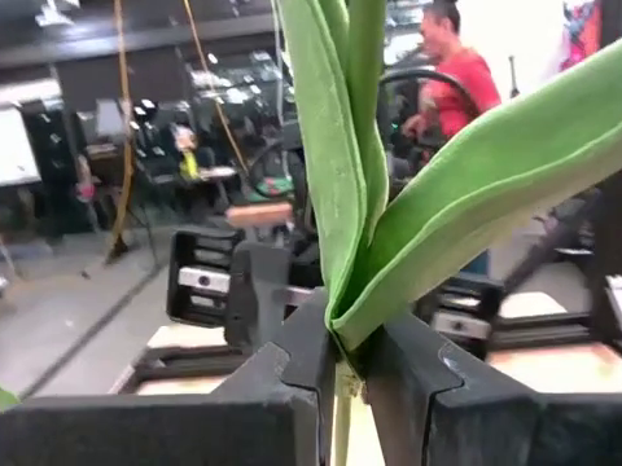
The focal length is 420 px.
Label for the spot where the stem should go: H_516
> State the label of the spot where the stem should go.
The stem should go to the spot labelled H_516.
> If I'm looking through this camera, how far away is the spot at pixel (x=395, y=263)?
8 cm.
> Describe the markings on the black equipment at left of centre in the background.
Whitish rectangular patches
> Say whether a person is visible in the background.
Yes, one is visible.
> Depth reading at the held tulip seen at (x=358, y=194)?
9 cm.
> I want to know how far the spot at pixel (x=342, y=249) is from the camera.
9 cm.
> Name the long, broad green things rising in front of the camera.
Plant leaves
